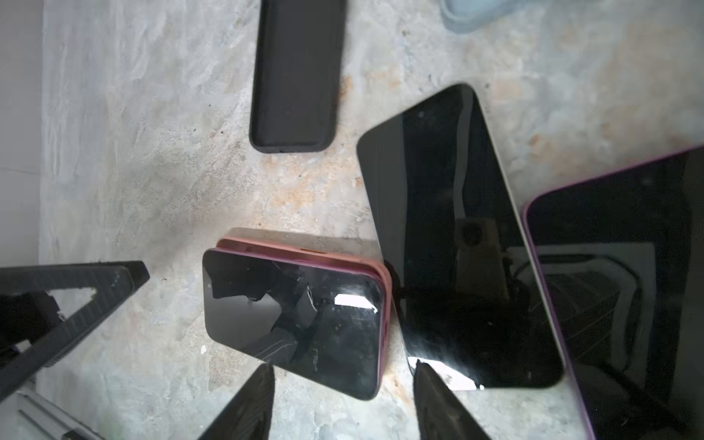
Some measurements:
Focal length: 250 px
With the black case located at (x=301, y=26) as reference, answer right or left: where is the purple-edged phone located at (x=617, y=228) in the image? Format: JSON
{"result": "right"}
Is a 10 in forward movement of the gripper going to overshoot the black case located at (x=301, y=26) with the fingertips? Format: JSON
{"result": true}
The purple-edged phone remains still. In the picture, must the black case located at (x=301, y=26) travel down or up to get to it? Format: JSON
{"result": "down"}
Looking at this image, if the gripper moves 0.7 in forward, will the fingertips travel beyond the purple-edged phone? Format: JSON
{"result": false}
